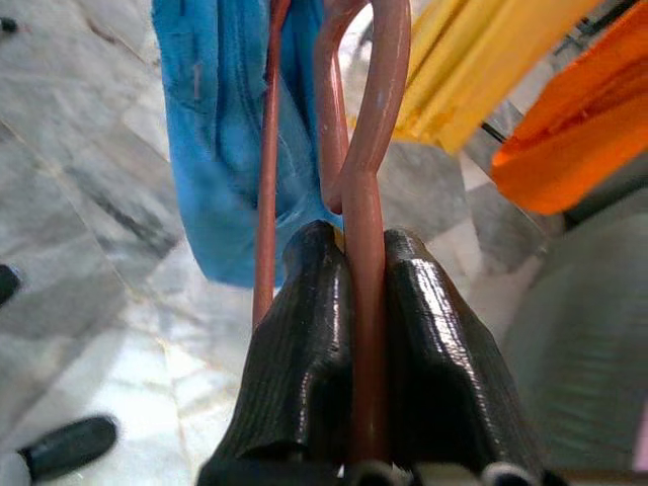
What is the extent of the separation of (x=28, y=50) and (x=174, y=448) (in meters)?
0.83

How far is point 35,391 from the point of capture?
623mm

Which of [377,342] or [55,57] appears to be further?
[55,57]

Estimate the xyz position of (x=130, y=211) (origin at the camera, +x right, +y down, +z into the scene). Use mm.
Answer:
(-365, -53, 764)

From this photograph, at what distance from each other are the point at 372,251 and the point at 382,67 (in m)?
0.04

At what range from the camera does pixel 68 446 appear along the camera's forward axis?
23.02 inches

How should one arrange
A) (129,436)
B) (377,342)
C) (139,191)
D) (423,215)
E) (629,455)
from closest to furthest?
(377,342), (629,455), (129,436), (139,191), (423,215)

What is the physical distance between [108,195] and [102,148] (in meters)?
0.11

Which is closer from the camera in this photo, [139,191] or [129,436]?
[129,436]

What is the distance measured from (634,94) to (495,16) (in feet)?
0.69

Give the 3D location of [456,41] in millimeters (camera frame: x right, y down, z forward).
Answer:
(197, -297, 607)

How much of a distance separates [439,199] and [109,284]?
740 mm

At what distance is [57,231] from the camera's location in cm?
71.3

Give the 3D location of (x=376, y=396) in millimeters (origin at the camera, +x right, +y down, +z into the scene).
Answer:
(8, 26, 66)

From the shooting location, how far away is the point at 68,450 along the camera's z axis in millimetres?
583

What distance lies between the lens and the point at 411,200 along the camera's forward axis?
3.198ft

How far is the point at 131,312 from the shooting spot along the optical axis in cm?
70.1

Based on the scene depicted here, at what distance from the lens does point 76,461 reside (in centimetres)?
58.7

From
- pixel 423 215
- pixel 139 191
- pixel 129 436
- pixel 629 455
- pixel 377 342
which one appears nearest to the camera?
pixel 377 342

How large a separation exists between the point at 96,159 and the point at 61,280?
24.5 cm

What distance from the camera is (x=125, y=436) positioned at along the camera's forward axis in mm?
636

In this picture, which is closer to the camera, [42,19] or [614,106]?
[614,106]

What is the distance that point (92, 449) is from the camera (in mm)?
601
